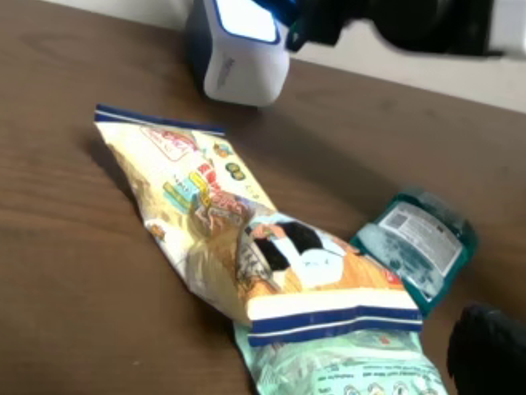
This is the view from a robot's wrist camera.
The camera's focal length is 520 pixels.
Input: Is the gripper more to the left than the white barcode scanner is? Reply YES or NO.
Output: YES.
Input: Is the gripper more to the left than the small teal packet located at (419, 240) is? Reply YES or NO.
Output: YES.
Input: 120 mm forward along the gripper axis — would that still leave it short of the small teal packet located at (419, 240)? Reply YES or NO.
Output: YES.
Input: Range to the white barcode scanner? In mm, please.
Output: 491 mm.
